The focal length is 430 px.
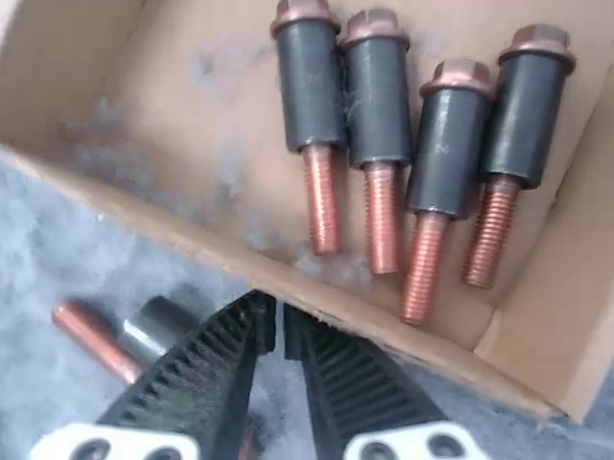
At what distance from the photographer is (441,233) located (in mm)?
126

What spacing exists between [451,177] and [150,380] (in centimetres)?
9.0

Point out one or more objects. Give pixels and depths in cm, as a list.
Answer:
- sleeve [161, 321]: 12.5 cm
- cardboard box [174, 96]: 14.0 cm

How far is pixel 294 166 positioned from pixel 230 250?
36 mm

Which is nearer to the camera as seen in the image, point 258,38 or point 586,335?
point 586,335

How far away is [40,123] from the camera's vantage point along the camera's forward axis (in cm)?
12.5

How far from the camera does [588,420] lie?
0.130 m

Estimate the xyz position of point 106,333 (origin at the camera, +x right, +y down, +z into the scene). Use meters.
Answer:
(-0.063, 0.031, 0.131)

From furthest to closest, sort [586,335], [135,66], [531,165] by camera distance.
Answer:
[135,66] → [531,165] → [586,335]

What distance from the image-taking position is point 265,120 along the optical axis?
0.140m

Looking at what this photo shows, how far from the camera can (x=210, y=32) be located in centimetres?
14.2

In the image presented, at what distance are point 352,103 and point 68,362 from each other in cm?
11.5

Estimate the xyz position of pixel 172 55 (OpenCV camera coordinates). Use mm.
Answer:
(-47, -57, 141)

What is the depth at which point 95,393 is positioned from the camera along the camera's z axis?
5.14 inches

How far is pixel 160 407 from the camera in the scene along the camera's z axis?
0.083 metres

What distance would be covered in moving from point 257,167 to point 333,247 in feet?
0.119

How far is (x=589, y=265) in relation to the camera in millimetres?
104
